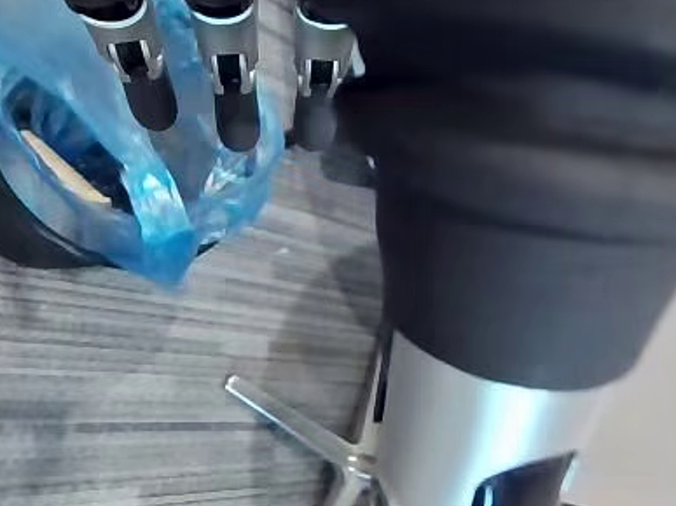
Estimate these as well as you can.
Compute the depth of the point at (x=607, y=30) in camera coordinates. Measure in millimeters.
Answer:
50 millimeters
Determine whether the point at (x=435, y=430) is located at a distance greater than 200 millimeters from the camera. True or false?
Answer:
false
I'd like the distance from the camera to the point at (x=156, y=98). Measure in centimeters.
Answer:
15.8 centimeters
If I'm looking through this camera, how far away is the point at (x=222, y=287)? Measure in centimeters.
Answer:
69.0 centimeters
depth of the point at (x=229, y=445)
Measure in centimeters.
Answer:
68.3 centimeters
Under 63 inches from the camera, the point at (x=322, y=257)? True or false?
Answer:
true
